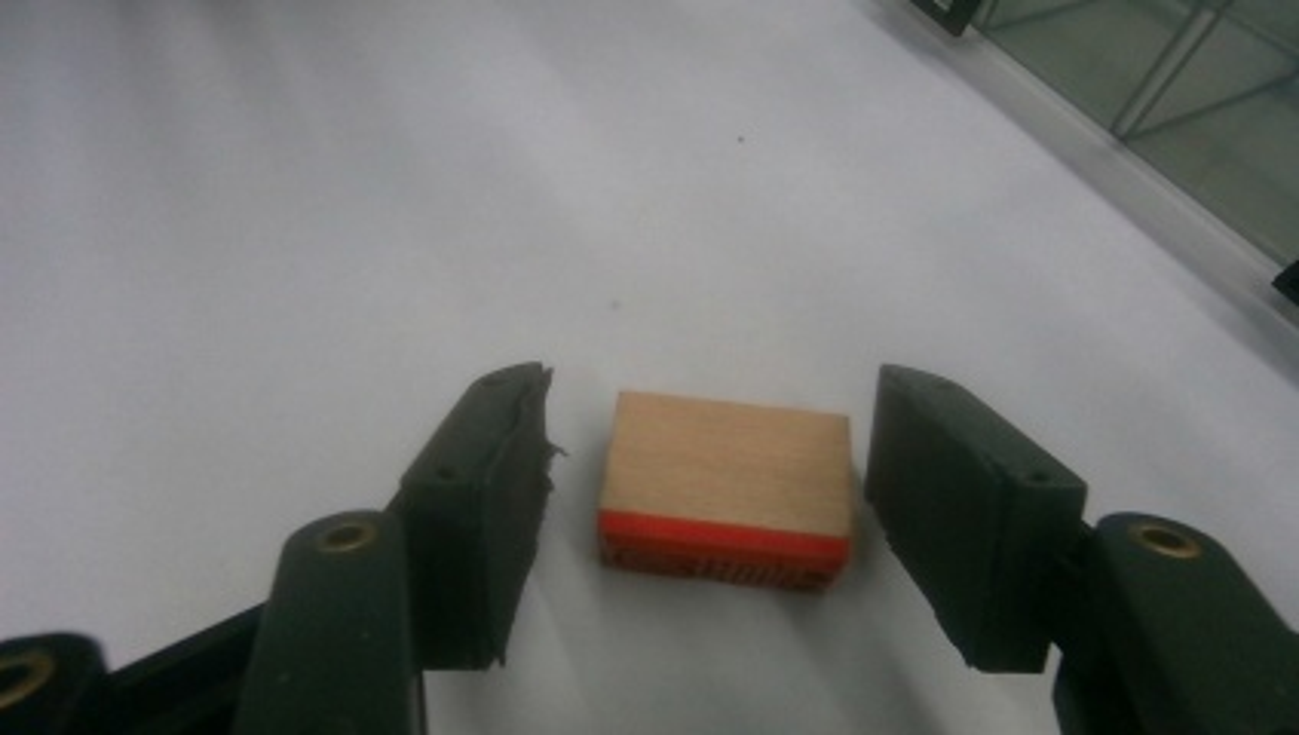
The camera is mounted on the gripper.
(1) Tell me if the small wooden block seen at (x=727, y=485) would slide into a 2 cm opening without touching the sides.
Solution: no
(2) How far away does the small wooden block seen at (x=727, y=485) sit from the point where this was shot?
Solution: roughly 8.5 cm
